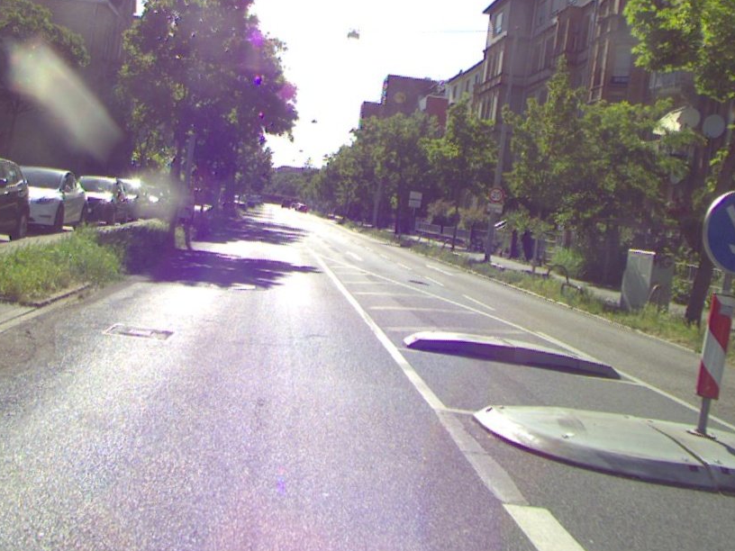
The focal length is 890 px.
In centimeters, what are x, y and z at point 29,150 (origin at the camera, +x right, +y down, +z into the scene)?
(-2366, -830, 5945)

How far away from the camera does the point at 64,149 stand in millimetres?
59706

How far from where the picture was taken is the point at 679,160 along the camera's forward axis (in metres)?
38.1

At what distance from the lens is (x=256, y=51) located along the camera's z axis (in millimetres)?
26526

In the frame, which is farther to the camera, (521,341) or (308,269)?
(308,269)

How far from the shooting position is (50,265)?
12.5 meters

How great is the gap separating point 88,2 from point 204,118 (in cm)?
3919

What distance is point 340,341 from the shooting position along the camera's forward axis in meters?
10.2

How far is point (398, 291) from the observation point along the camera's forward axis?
18.3 metres

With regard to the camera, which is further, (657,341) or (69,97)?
(69,97)

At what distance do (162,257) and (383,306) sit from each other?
6.91m

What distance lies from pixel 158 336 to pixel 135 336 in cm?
22

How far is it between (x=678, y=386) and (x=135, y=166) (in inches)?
2149

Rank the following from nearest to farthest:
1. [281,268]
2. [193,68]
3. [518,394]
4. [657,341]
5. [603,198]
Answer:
[518,394] → [657,341] → [281,268] → [193,68] → [603,198]

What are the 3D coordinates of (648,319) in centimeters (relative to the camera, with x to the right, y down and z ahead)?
(565, 83, 1917)

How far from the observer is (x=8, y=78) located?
47.1 m

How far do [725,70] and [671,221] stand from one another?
23.1 metres

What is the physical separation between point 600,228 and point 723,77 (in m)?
20.3

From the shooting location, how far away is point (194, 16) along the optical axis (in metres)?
24.8

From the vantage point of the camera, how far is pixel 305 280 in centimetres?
1809

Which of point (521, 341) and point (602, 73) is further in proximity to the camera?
point (602, 73)

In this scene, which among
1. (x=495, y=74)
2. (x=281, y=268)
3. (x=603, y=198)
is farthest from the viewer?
(x=495, y=74)

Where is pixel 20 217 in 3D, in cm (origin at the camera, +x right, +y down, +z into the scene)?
(-713, -113, 1752)
